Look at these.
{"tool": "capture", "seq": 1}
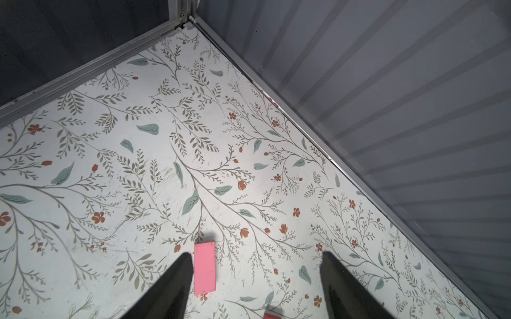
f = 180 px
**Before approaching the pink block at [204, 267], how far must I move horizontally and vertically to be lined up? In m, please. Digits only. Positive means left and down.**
0.070, 0.149

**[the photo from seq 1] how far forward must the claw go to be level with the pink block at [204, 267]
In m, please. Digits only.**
0.095

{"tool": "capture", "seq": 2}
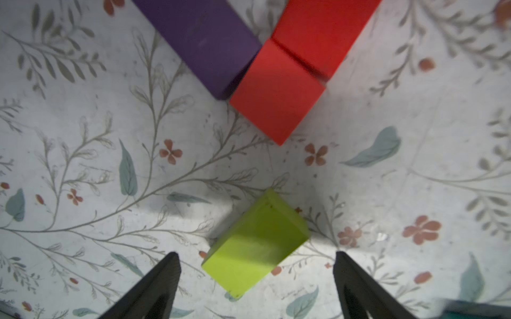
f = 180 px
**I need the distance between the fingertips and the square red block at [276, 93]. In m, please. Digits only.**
0.079

